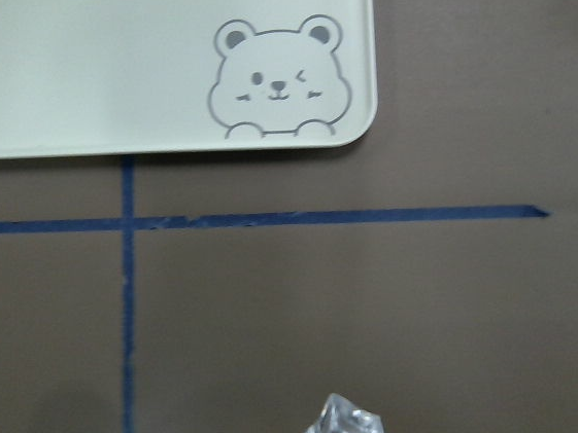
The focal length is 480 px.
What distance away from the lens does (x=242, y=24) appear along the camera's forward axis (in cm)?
38.4

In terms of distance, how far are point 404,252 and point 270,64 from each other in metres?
0.181

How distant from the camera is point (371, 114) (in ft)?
1.172

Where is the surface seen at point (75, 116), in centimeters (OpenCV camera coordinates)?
(-17.4, -8.2, 39.3)

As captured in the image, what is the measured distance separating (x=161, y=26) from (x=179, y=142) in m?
0.100

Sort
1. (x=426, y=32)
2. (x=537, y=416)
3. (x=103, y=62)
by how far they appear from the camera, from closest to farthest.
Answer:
(x=537, y=416) → (x=426, y=32) → (x=103, y=62)

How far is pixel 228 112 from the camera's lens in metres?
0.379

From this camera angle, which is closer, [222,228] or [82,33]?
[222,228]

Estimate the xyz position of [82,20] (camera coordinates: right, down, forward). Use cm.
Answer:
(-17.2, -16.5, 40.0)

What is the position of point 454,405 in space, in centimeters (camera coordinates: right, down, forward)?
(12.0, 13.8, 34.5)

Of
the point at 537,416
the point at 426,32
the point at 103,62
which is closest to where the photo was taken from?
the point at 537,416

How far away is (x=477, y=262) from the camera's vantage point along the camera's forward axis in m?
0.351

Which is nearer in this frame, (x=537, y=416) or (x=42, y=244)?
(x=537, y=416)

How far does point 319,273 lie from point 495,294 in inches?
5.10

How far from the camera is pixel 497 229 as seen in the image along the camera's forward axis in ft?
1.150

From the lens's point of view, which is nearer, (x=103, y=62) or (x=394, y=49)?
(x=394, y=49)

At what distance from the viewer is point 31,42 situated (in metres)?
0.403

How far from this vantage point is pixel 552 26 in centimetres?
35.7

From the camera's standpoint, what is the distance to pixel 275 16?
1.251ft

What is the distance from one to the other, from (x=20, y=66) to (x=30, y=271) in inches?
6.77

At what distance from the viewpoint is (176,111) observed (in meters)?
0.383

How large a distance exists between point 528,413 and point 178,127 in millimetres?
339

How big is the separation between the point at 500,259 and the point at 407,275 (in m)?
0.069
